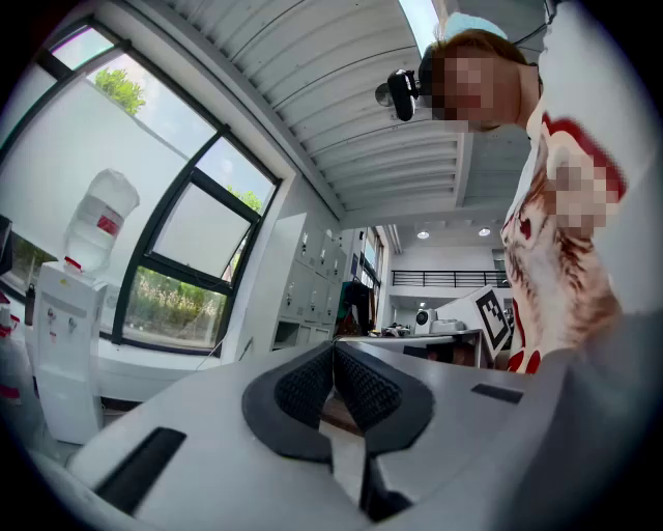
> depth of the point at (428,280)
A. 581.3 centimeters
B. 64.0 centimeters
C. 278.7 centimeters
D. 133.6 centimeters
A
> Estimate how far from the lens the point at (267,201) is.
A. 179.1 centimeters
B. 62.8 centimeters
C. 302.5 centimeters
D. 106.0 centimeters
A
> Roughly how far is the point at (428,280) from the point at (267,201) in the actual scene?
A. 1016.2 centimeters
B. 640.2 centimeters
B
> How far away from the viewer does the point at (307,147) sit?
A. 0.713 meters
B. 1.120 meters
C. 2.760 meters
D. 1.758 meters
D
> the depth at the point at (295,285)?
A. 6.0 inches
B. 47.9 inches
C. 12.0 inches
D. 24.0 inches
B
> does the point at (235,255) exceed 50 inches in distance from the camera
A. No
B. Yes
B
